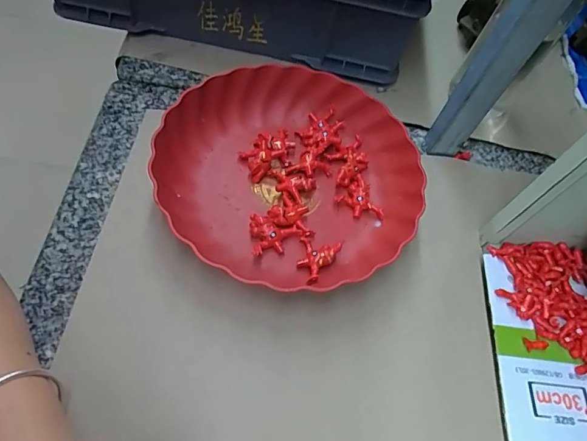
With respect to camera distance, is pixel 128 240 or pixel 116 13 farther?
pixel 116 13

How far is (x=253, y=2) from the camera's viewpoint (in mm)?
463

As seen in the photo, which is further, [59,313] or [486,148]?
[486,148]

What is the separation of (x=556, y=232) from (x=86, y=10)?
554 mm

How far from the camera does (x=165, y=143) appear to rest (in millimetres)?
392

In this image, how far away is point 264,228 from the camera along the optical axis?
387 millimetres

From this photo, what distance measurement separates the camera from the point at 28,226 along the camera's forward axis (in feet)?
4.839

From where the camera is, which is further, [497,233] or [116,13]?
[116,13]

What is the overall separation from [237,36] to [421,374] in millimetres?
429

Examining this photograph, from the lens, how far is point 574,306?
1.252 feet

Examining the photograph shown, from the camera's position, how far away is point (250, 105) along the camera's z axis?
47.3 centimetres

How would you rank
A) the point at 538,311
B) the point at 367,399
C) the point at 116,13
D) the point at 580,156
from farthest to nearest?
the point at 116,13 > the point at 538,311 > the point at 367,399 > the point at 580,156

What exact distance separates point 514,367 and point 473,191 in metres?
0.193

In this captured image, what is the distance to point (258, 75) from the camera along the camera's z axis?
461mm

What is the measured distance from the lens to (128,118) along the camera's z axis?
1.478 ft

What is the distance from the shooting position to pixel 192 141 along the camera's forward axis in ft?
1.417

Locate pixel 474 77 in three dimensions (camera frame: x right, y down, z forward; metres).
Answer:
(0.171, -0.135, 0.400)

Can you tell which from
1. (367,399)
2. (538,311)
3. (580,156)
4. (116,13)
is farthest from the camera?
(116,13)

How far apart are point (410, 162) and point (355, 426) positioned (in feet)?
0.806

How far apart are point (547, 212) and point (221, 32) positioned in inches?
16.13

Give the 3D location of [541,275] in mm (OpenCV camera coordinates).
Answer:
(232, 51, 397)

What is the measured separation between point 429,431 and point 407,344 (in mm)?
68

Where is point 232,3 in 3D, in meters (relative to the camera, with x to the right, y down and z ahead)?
(-0.068, -0.241, 0.472)
